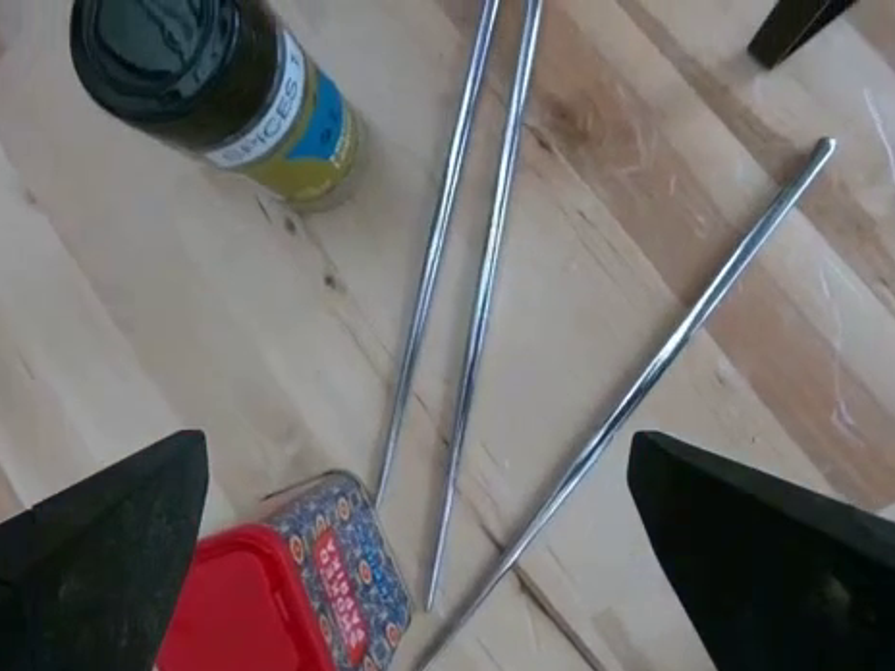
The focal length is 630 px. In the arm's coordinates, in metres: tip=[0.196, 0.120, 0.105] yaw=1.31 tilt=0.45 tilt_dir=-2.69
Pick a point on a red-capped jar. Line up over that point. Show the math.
Red-capped jar: at (298, 579)
Going straight down, the gripper lands at: (492, 395)
Error right in the picture ~ -0.041 m
Error up in the picture ~ -0.042 m
Picture right, in the arm's axes = (cos(yaw), sin(yaw)) = (cos(1.31), sin(1.31)) = (0.258, 0.966)
Picture up, in the arm's axes = (-sin(yaw), cos(yaw)) = (-0.966, 0.258)
Move = error right * picture right + error up * picture up = -0.041 * (0.258, 0.966) + (-0.042) * (-0.966, 0.258) = (0.030, -0.050) m
Target = tip + move = (0.196, 0.120) + (0.030, -0.050) = (0.226, 0.070) m
Distance to move = sqrt(0.030**2 + (-0.050)**2) = 0.058 m
Lined up to begin with (within 0.02 m)? 0.058 >= 0.02, so no
